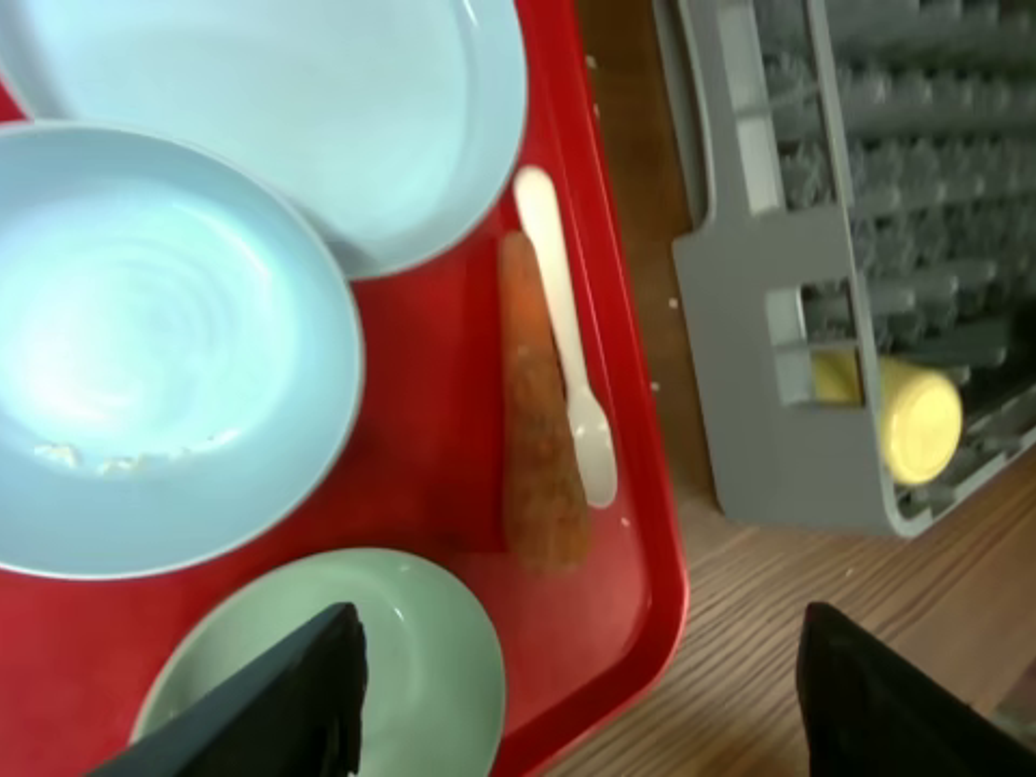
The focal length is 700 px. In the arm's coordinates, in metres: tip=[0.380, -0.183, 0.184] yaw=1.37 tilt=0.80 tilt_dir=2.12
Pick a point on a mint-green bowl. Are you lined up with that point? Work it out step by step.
Mint-green bowl: pixel (426, 661)
Spot straight below the gripper: (301, 521)
Gap right in the image ≈ 0.060 m
Gap up in the image ≈ -0.063 m
Image right, in the arm's axes = (cos(yaw), sin(yaw)) = (cos(1.37), sin(1.37)) = (0.199, 0.980)
Image up, in the arm's axes = (-sin(yaw), cos(yaw)) = (-0.980, 0.199)
Move = gap right · image right + gap up · image up = 0.060 · (0.199, 0.980) + (-0.063) · (-0.980, 0.199) = (0.074, 0.046) m
Goal = tip + move = (0.380, -0.183) + (0.074, 0.046) = (0.454, -0.137) m
Distance to move = √(0.074² + 0.046²) = 0.087 m
Lined up (within 0.02 m)? 0.087 ≥ 0.02, so no
